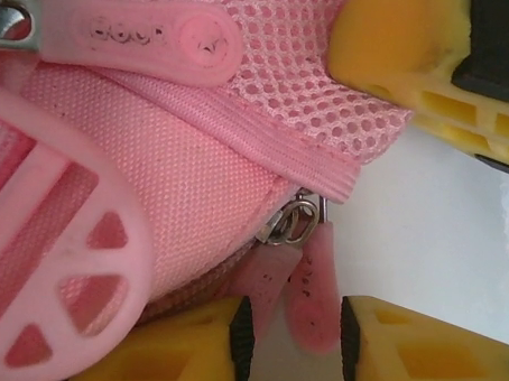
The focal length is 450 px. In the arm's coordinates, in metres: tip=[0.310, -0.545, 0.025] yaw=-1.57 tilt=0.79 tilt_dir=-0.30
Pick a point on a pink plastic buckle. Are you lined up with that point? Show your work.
Pink plastic buckle: at (39, 315)
Going straight down, the gripper lands at: (283, 313)
Error right in the picture ≈ -0.043 m
Error up in the picture ≈ 0.003 m
Picture right, in the arm's axes = (cos(yaw), sin(yaw)) = (cos(-1.57), sin(-1.57)) = (0.001, -1.000)
Picture up, in the arm's axes = (-sin(yaw), cos(yaw)) = (1.000, 0.001)
Move = error right · picture right + error up · picture up = -0.043 · (0.001, -1.000) + 0.003 · (1.000, 0.001) = (0.003, 0.043) m
Goal = tip + move = (0.310, -0.545) + (0.003, 0.043) = (0.313, -0.502) m
Length of the move = √(0.003² + 0.043²) = 0.043 m
Lined up (within 0.02 m)? 0.043 ≥ 0.02, so no
